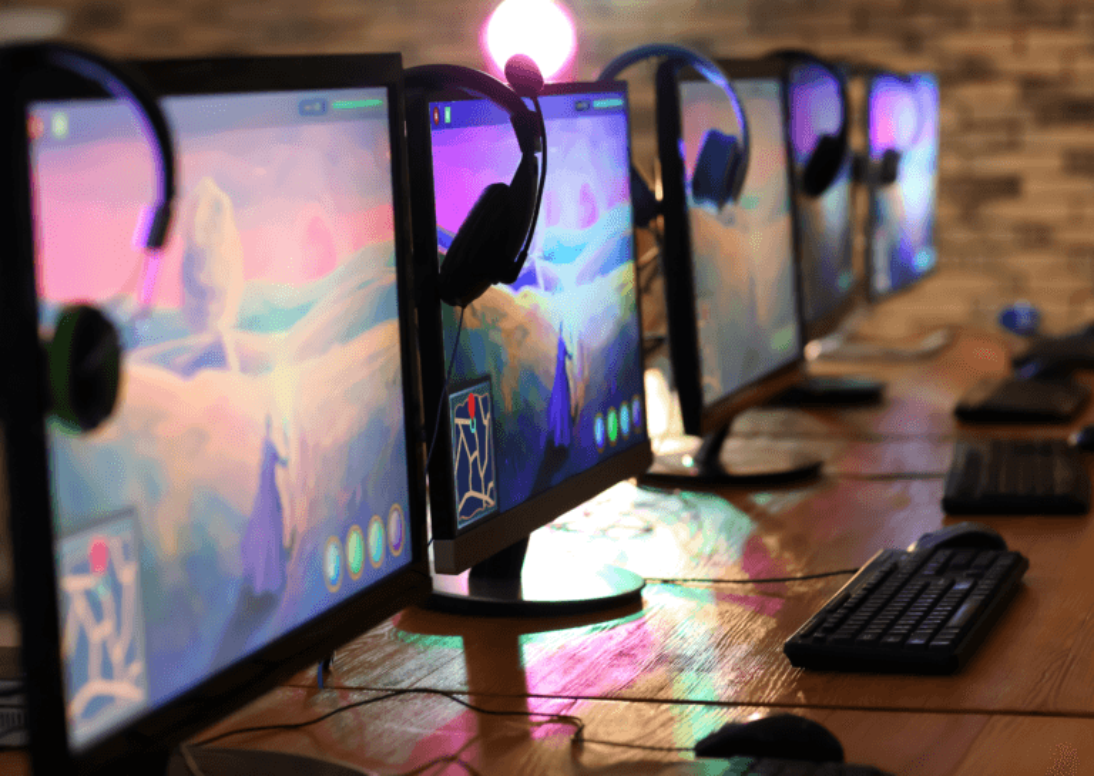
Operator: Can you tell how far the monitor seen at (532, 326) is from the camera?
Robot: Looks like 1.46 meters.
Operator: ok so pixel (127, 158) and the monitor stand seen at (532, 588), which one is further away from the camera in this shot
Robot: The monitor stand seen at (532, 588) is further.
Operator: I want to know how far pixel (613, 356) is from the camera.
Robot: I'd estimate 1.60 meters.
Operator: How much distance separates the camera from the headset seen at (497, 202)?
Robot: 1.37 meters, roughly.
Operator: Say the depth of the black keyboard seen at (910, 611).
Robot: It's about 1.45 meters away.
Operator: Compare the depth of pixel (617, 659) and pixel (245, 437); which is closer to the camera?
Robot: It looks like pixel (245, 437) is nearer.
